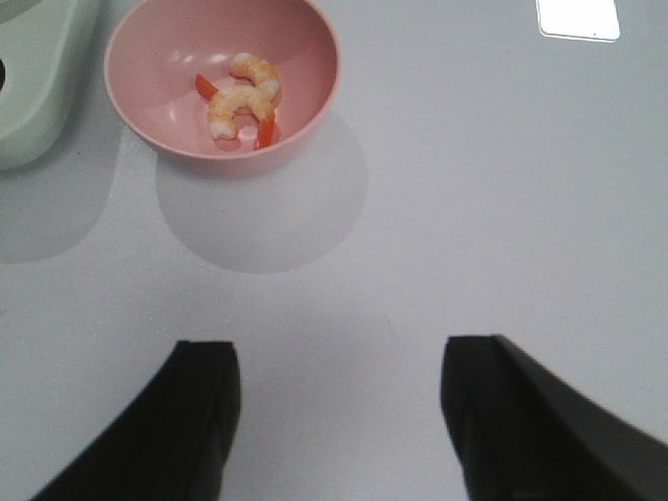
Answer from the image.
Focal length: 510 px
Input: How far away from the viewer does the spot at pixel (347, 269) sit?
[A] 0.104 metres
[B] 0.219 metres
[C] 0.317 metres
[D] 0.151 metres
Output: C
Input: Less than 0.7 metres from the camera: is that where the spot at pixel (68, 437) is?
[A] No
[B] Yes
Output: B
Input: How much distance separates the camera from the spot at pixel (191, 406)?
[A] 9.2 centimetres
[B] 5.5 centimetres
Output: A
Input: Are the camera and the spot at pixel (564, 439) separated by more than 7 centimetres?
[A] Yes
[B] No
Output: A
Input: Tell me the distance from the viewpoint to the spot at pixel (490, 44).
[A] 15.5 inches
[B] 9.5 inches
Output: A
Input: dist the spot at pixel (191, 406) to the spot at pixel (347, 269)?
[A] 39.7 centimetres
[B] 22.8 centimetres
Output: B
